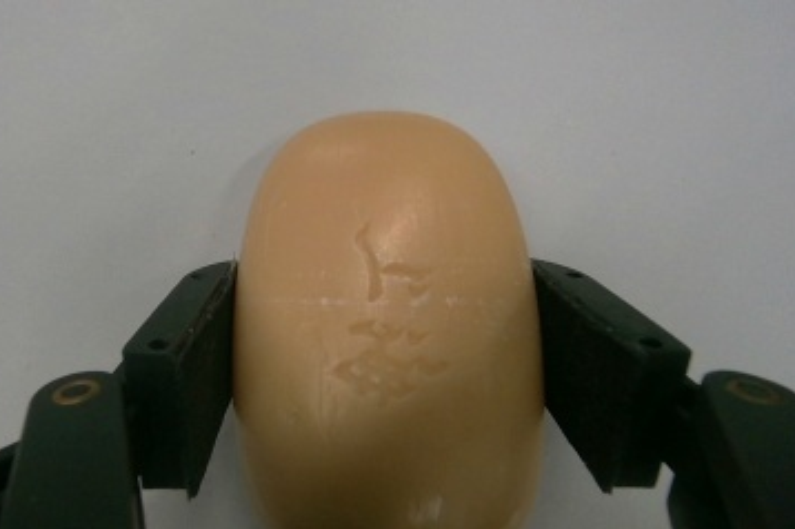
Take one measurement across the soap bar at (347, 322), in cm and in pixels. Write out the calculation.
Physical size ≈ 4.9 cm
Edges: (236, 322), (536, 322)
Size in the image = 536 - 236 = 300 px
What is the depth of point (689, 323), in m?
0.11
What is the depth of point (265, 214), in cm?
8.2
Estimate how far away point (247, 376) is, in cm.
7.7
